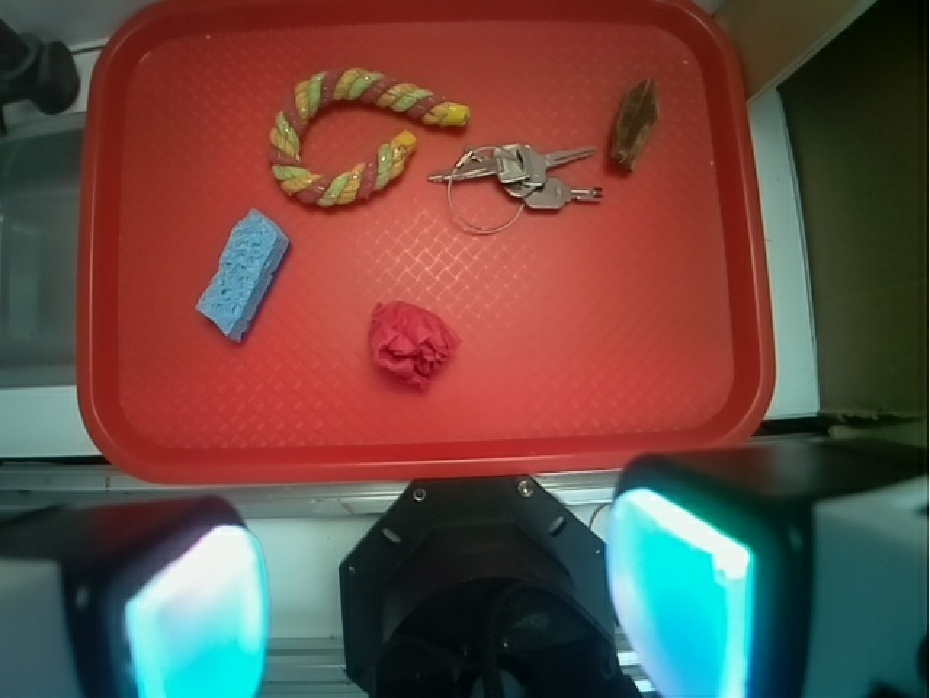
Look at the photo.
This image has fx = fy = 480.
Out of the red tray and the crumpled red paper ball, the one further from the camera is the red tray.
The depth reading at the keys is 11.4 inches.
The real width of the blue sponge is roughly 1.2 inches.
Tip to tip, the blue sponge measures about 2.7 inches.
